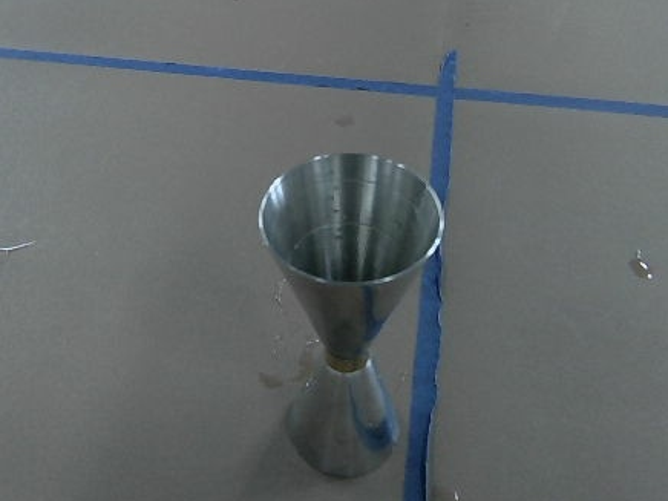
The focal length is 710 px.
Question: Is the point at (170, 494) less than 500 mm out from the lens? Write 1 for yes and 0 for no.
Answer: 1

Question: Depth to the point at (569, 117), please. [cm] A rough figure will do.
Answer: 39 cm

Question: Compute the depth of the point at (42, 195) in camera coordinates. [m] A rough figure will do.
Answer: 0.35 m

